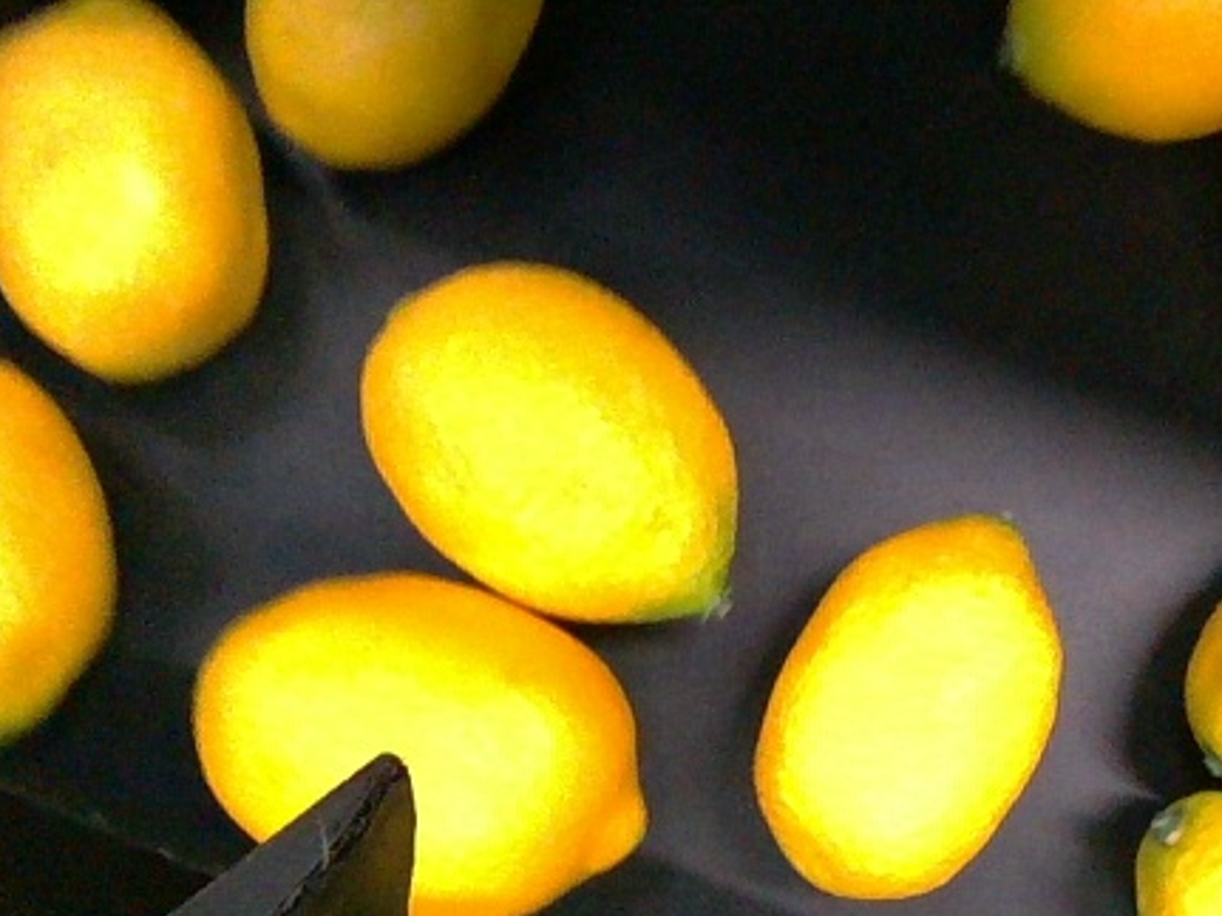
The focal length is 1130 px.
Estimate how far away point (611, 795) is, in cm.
21.6
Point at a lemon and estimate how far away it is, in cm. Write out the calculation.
Position in the image: (908, 699)
Endpoints: (807, 879), (1022, 536)
Size in pixels = √((1022 - 807)² + (879 - 536)²) = 405 px
Actual size ≈ 8.0 cm
Depth = focal length × actual size / size in pixels = 1130 × 8.0 / 405 = 22.3 cm
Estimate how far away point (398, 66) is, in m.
0.236
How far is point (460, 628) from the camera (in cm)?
21.5
